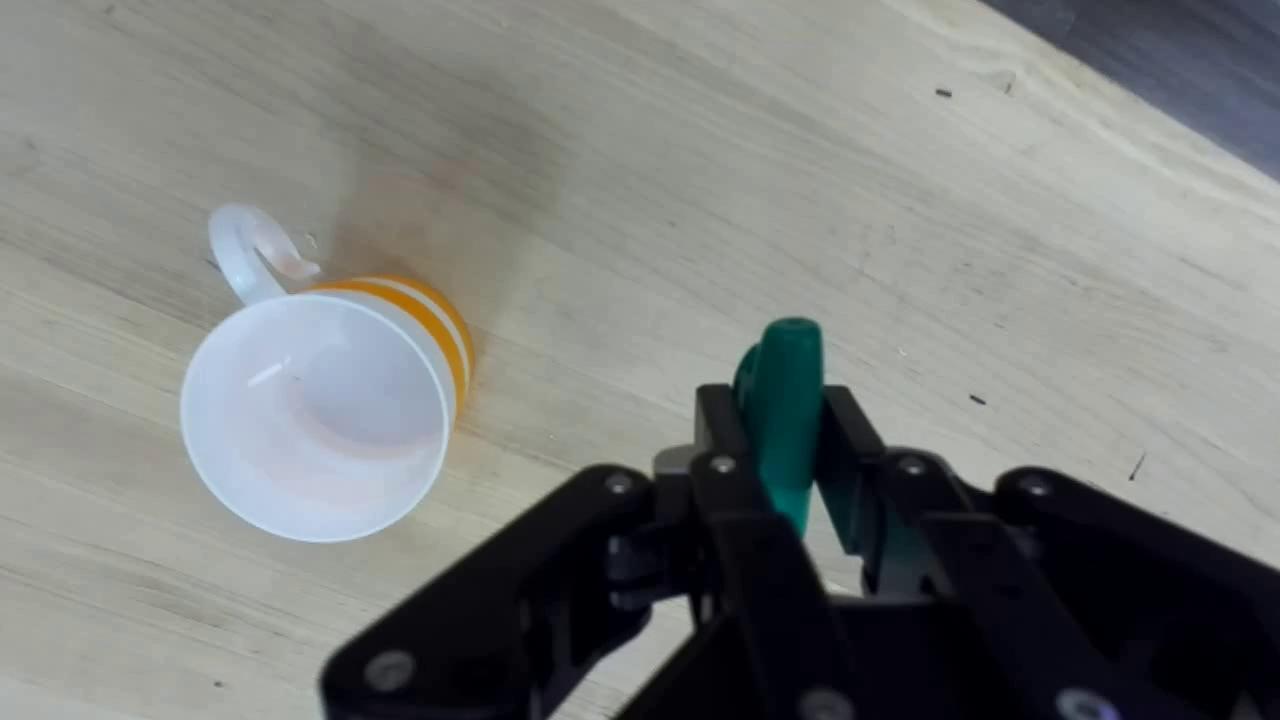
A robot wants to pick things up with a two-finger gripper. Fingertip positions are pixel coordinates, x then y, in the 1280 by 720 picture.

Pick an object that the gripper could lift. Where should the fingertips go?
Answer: [[241, 288], [450, 486]]

